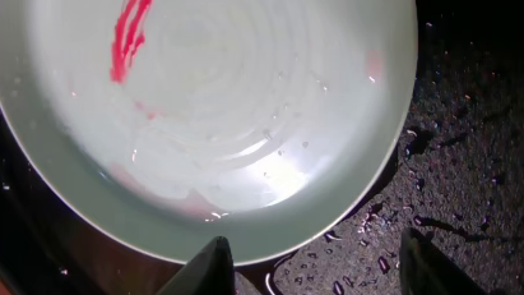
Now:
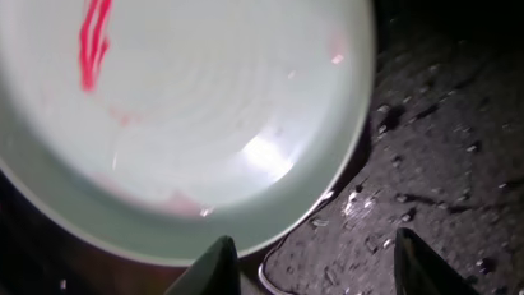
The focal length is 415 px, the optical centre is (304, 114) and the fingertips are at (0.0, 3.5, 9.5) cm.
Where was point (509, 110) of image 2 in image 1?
out of view
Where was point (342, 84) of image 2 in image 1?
[375, 103]
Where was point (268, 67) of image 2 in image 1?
[302, 79]
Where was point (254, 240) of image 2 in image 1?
[269, 250]
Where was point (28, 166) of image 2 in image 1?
[47, 150]
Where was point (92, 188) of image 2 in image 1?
[107, 179]
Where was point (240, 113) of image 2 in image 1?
[268, 121]
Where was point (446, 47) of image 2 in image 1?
[482, 78]
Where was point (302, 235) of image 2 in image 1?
[315, 247]
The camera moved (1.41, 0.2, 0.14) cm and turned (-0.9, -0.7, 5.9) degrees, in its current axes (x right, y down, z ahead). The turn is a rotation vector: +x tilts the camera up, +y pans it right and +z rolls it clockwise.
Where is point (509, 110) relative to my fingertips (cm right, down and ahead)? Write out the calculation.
Match in image 1: out of view, so can't triangulate
Depth ≈ 15.0 cm
Right of the camera = (x − centre x) × depth / focal length = (509 − 304) × 15.0 / 415 = 7.4 cm
Down from the camera = (y − centre y) × depth / focal length = (110 − 114) × 15.0 / 415 = -0.1 cm
Offset = (right, down, depth) − fingertips = (7.4, -0.1, 15.0) − (0.0, 3.5, 9.5) = (7.4, -3.6, 5.5) cm
Between the fingers? no
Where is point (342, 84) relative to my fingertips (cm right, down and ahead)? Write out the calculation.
Match in image 1: (375, 103)
Lens distortion: small
Without the rotation = (375, 103) rotated by (0.9, 0.7, -5.9) degrees = (378, 89)
Parallax in x = 378 − 342 = 36 px
Pixels from centre = 378 − 304 = 74 px
Depth = (focal length × move right − pixels from centre × move ahead) / parallax = (415 × 1.41 − 74 × 0.14) / 36 = (585.15 − 10.36) / 36 = 574.79 / 36 = 16.0 cm
Right of the camera = (x − centre x) × depth / focal length = (342 − 304) × 16.0 / 415 = 1.5 cm
Down from the camera = (y − centre y) × depth / focal length = (84 − 114) × 16.0 / 415 = -1.2 cm
Offset = (right, down, depth) − fingertips = (1.5, -1.2, 16.0) − (0.0, 3.5, 9.5) = (1.5, -4.7, 6.5) cm
Between the fingers? no
